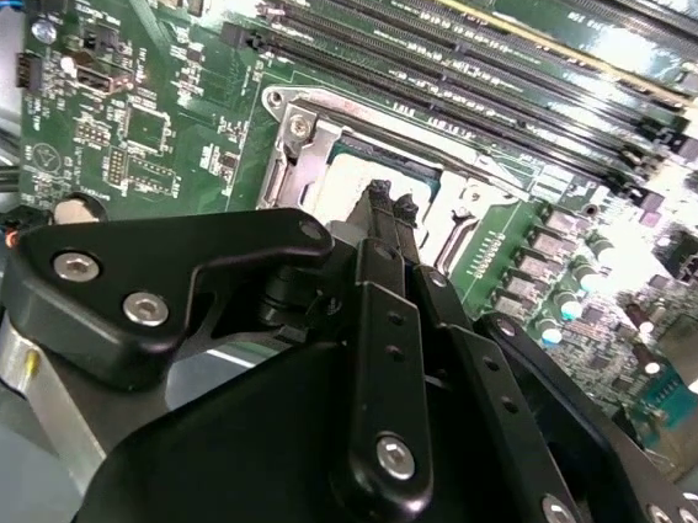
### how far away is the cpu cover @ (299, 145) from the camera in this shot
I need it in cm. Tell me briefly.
About 18.2 cm from the camera.

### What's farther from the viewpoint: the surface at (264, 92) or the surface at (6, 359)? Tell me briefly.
The surface at (264, 92), I'd say.

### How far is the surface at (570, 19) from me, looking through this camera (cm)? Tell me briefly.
About 15.5 cm.

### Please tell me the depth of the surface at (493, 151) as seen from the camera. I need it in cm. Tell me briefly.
About 17.7 cm from the camera.

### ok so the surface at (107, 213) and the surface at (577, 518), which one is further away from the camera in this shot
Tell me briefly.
the surface at (107, 213)

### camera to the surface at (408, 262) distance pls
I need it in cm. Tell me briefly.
Roughly 12.9 cm.

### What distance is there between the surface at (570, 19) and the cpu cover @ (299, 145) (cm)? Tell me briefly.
About 10.0 cm.

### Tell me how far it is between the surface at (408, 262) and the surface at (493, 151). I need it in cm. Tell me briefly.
Looks like 7.3 cm.

